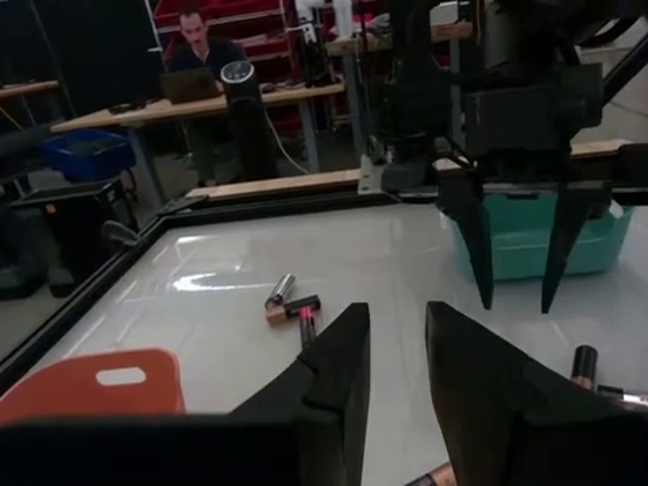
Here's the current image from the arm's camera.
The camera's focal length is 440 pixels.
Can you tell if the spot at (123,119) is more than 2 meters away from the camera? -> yes
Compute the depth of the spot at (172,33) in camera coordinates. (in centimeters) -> about 363.1 centimeters
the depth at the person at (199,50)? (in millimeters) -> about 3167 millimeters
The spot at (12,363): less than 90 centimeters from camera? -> yes
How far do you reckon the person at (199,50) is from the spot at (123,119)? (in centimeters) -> about 78.4 centimeters
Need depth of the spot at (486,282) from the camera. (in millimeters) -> about 288 millimeters
